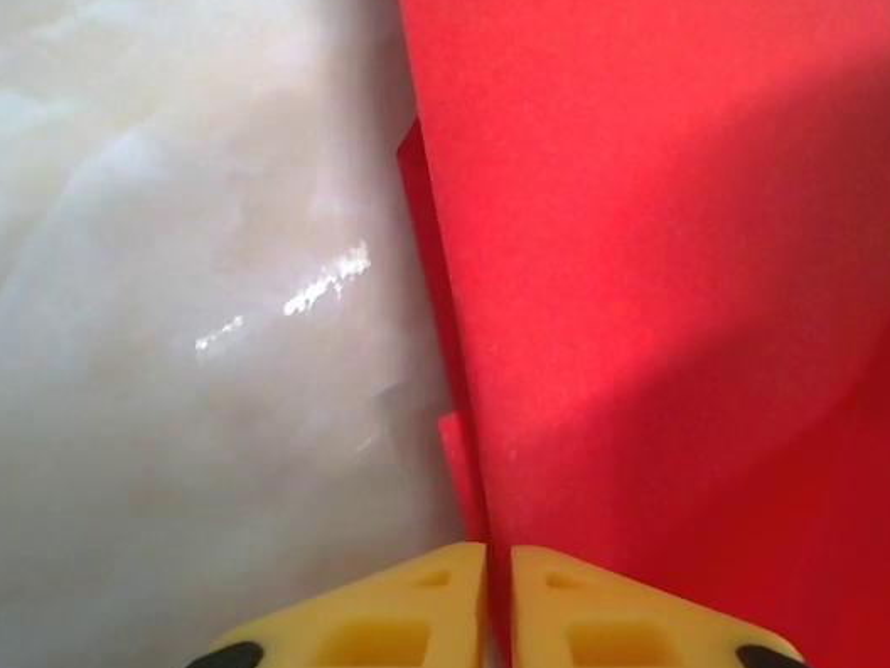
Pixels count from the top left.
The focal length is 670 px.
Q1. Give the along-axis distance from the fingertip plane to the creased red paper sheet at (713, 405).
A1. 0.9 inches.

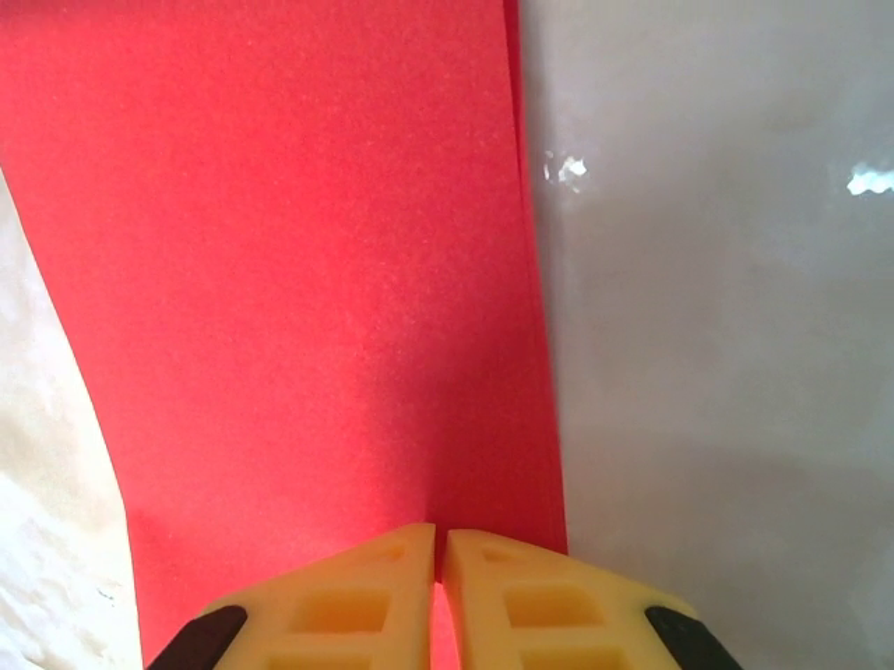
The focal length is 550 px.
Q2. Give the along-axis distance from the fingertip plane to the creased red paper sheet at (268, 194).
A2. 0.5 inches.

